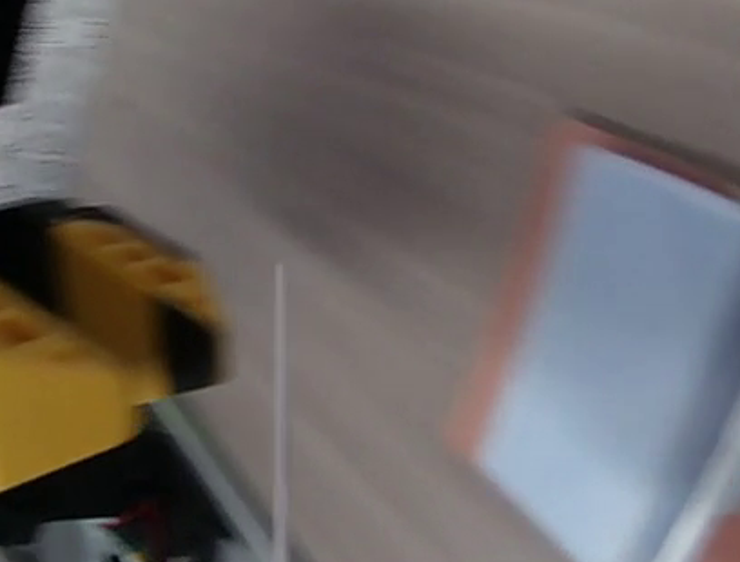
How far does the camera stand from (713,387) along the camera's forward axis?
158mm

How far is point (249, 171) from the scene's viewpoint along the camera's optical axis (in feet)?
1.156

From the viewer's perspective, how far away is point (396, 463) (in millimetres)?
261

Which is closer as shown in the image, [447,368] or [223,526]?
[447,368]

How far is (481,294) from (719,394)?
0.092 m

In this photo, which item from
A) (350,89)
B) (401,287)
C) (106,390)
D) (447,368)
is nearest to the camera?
(106,390)

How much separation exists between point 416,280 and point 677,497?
12.3cm

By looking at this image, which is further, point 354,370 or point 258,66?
point 258,66

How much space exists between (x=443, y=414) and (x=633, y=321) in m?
0.085

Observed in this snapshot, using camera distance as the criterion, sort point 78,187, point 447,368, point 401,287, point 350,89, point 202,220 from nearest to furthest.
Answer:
point 447,368 < point 401,287 < point 350,89 < point 202,220 < point 78,187

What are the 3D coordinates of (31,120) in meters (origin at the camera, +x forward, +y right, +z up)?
(0.618, -0.295, 0.145)

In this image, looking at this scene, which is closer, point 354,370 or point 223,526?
point 354,370

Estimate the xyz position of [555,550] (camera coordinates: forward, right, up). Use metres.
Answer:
(0.204, 0.054, -0.075)

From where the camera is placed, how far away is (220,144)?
37.7 cm

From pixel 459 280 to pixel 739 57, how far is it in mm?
114

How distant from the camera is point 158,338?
0.616 feet

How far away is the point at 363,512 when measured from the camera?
0.273 m

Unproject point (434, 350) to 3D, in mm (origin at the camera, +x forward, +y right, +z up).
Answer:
(251, 21, -23)

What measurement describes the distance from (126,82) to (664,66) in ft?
1.322

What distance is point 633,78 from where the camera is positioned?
0.193 m

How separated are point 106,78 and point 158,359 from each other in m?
0.409

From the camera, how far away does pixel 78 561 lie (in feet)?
1.715

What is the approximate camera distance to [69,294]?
0.655 feet
